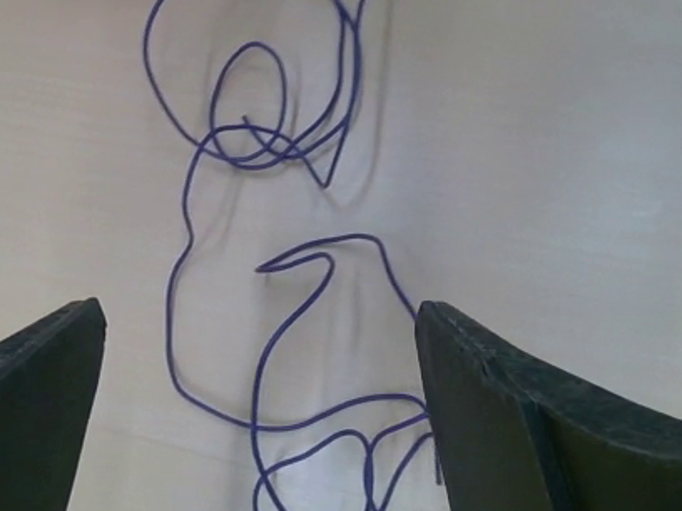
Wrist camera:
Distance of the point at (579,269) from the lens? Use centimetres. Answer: 23.7 centimetres.
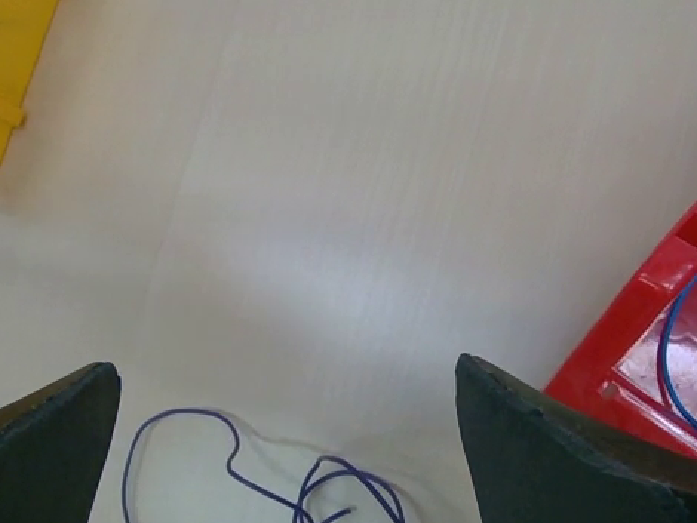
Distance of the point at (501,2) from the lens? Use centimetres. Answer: 25.6 centimetres.
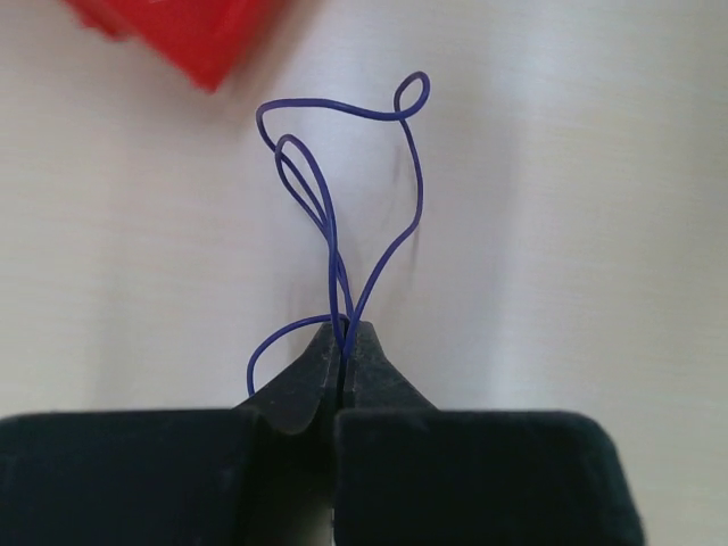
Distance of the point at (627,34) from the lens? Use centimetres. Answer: 17.6 centimetres.
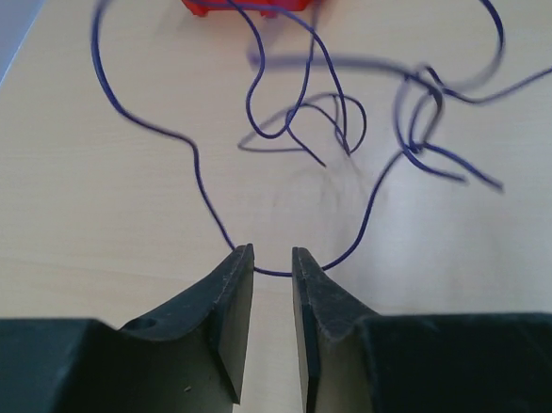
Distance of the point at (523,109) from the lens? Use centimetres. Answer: 21.9 centimetres.
